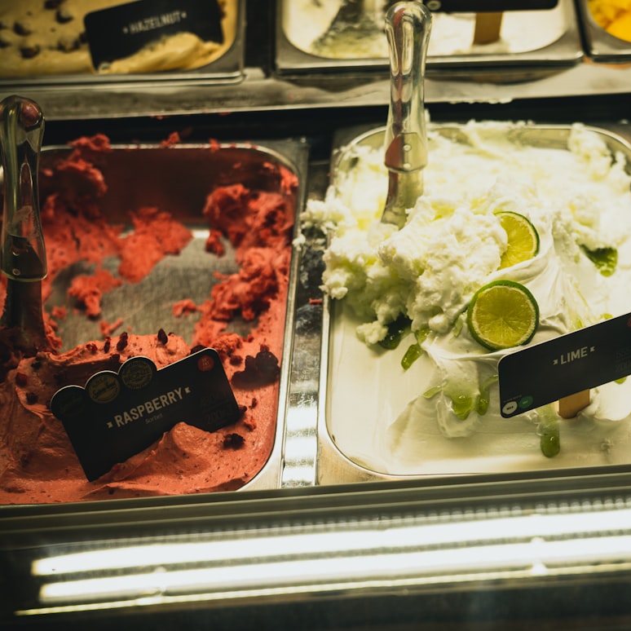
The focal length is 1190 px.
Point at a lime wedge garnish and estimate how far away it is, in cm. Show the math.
Position in the image: (502, 315)
Endpoints: (469, 329), (535, 301)
Size in pixels = √((535 − 469)² + (329 − 301)²) = 72 px
True size ≈ 4.8 cm
Depth = focal length × true size / size in pixels = 1190 × 4.8 / 72 = 79.3 cm
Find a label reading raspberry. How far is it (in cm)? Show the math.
Position in the image: (142, 407)
Endpoints: (65, 430), (228, 381)
Size in pixels = √((228 − 65)² + (430 − 381)²) = 170 px
True size ≈ 10.8 cm
Depth = focal length × true size / size in pixels = 1190 × 10.8 / 170 = 75.6 cm
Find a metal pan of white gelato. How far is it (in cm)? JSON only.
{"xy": [468, 259], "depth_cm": 81.3}
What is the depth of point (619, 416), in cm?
81.9
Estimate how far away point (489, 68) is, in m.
1.037
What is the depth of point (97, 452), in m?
0.754
